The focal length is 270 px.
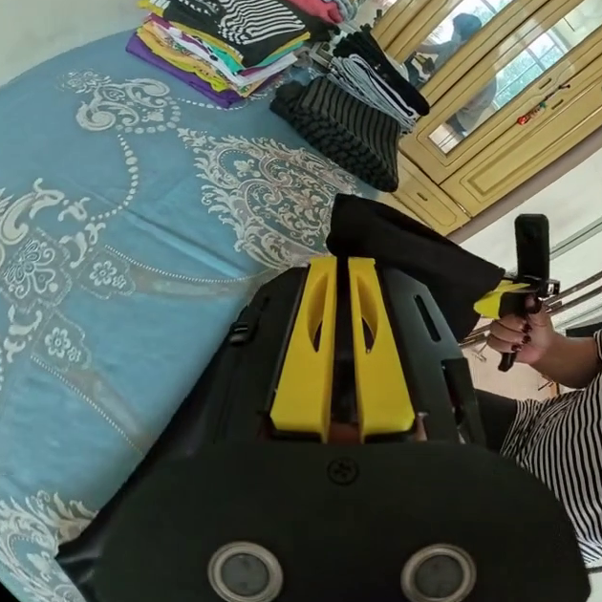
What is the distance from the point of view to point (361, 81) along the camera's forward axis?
2.278ft

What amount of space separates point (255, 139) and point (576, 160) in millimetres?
1617

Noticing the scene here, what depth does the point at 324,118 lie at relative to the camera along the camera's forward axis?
0.540m

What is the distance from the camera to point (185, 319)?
348 millimetres

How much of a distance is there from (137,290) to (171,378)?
123 mm

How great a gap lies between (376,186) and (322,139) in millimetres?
194

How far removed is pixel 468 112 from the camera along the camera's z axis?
0.934 metres

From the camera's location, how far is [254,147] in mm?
520

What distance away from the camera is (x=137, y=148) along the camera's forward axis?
1.279ft

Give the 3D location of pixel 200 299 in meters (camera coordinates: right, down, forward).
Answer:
(-0.141, 0.000, 0.366)

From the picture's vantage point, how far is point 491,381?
1.589m

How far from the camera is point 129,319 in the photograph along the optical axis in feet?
1.024

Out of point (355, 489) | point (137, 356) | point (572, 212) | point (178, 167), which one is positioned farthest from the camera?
point (572, 212)

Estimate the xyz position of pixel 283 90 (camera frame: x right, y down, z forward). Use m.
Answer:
(-0.066, -0.539, 0.569)

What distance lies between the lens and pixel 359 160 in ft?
1.997

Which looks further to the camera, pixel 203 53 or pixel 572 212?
pixel 572 212

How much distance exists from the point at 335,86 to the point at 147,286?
0.785 metres

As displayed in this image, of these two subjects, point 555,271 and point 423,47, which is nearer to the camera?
point 423,47

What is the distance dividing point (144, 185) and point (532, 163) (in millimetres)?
1725

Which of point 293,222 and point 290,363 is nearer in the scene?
point 290,363

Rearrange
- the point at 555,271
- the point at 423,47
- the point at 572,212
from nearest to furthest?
the point at 423,47 < the point at 572,212 < the point at 555,271

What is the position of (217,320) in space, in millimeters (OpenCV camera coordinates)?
(-116, 28, 368)

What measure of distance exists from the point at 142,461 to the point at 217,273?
0.881 ft
